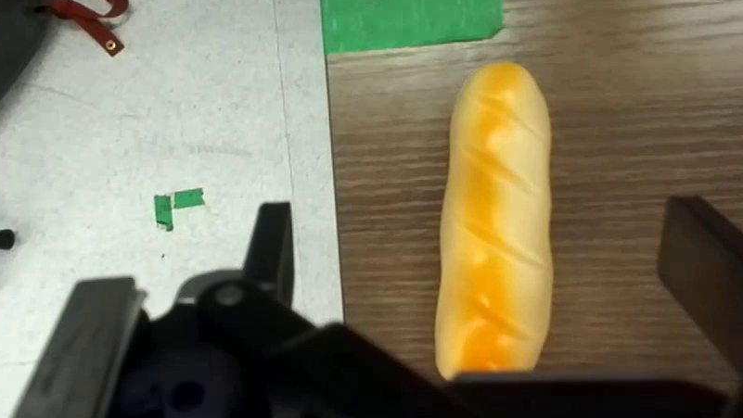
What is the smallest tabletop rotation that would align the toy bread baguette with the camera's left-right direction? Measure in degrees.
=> ~87°
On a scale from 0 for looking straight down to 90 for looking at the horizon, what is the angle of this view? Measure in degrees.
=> ~5°
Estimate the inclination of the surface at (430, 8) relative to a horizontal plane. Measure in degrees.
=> ~1°
